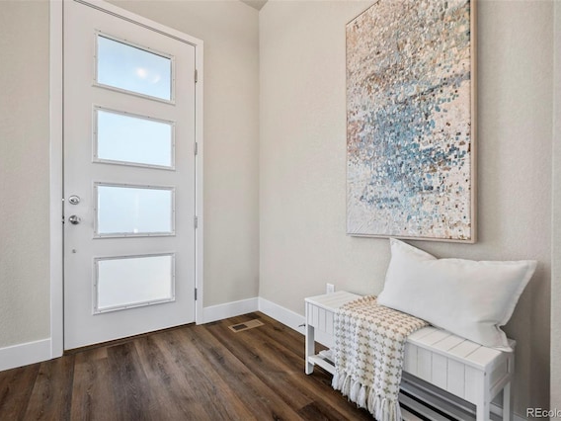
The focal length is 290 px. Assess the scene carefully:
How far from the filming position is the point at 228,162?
2685 millimetres

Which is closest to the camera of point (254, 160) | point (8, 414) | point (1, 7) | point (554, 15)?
point (554, 15)

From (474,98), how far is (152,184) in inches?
84.2

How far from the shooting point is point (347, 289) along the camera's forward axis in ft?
6.40

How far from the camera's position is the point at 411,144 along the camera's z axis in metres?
1.55

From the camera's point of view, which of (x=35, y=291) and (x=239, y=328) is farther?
(x=239, y=328)

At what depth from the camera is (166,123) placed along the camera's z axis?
91.7 inches

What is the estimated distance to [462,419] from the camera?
1.24 metres

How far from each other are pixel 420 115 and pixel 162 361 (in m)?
2.14

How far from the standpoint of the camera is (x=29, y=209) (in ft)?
5.93

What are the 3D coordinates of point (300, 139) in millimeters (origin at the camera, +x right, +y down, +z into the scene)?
(164, -579, 2348)

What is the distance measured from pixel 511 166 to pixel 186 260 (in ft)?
7.33

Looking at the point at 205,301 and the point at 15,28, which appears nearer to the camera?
the point at 15,28

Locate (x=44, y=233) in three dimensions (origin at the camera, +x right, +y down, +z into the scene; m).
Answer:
(-1.56, 0.15, 1.86)

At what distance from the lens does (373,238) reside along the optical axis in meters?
1.78

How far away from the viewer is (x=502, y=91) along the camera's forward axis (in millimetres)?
1263

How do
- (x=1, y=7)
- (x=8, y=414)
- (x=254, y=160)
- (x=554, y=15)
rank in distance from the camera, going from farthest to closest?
(x=254, y=160) → (x=1, y=7) → (x=8, y=414) → (x=554, y=15)

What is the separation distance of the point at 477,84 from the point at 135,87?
225 cm

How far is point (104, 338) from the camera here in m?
2.06

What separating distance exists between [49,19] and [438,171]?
8.49 feet

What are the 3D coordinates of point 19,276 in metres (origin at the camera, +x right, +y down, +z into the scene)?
(-1.65, 0.42, 1.77)

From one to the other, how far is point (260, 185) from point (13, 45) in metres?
2.00

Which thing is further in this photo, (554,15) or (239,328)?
(239,328)
